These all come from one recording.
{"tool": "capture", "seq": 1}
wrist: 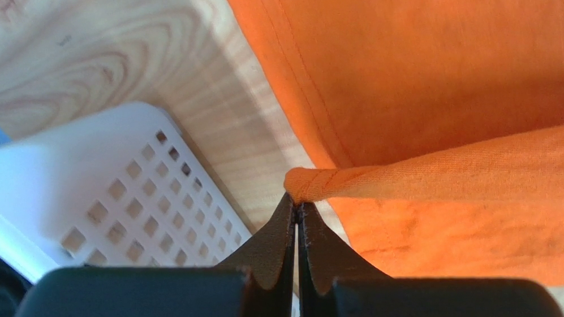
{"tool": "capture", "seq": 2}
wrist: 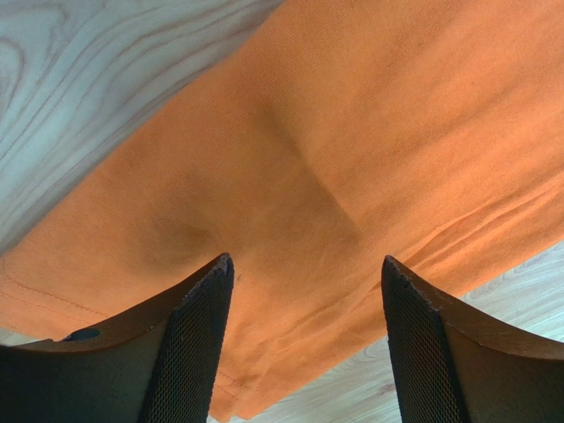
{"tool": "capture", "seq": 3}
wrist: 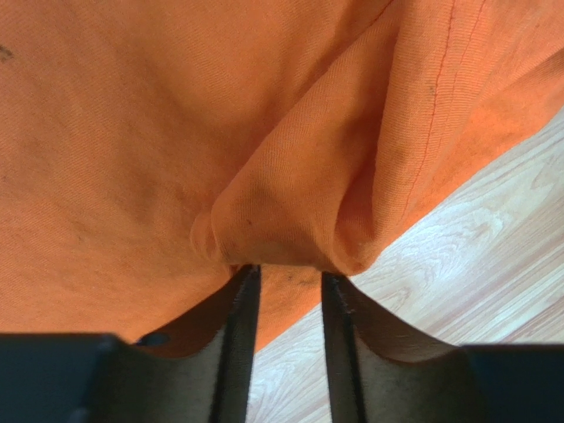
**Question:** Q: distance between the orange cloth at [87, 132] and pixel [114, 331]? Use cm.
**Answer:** Best guess: 8.0 centimeters.

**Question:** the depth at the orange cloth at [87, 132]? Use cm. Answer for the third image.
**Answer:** Close to 10.5 centimeters.

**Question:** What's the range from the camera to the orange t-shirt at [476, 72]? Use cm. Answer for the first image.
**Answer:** Depth: 12.9 centimeters.

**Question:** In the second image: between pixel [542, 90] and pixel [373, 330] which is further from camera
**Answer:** Pixel [373, 330] is more distant.

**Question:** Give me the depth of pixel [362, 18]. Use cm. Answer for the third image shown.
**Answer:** Its depth is about 10.6 centimeters.

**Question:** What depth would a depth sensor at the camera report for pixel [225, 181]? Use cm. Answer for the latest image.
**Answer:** Roughly 12.9 centimeters.

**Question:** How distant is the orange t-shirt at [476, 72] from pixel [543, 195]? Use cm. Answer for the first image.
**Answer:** I get 5.6 centimeters.

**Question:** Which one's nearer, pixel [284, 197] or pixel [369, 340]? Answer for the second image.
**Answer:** I'd say pixel [284, 197].

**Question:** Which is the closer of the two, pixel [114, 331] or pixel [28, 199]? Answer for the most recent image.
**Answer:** Pixel [28, 199] is nearer.

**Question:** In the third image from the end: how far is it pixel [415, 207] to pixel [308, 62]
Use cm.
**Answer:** Best guess: 8.5 centimeters.

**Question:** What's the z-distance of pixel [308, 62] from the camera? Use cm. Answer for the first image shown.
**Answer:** Approximately 14.9 centimeters.

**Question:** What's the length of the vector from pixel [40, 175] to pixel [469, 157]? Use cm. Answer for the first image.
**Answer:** Around 15.4 centimeters, point to point.

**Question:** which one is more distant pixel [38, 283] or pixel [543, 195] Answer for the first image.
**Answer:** I think pixel [543, 195].

